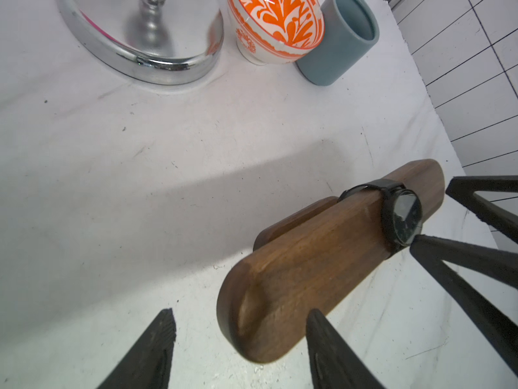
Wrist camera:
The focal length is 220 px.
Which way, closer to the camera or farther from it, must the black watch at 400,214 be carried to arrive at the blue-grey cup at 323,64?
farther
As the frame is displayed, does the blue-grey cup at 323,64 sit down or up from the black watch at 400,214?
up
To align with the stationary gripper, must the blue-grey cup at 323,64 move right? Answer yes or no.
no
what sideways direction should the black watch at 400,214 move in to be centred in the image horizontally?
left
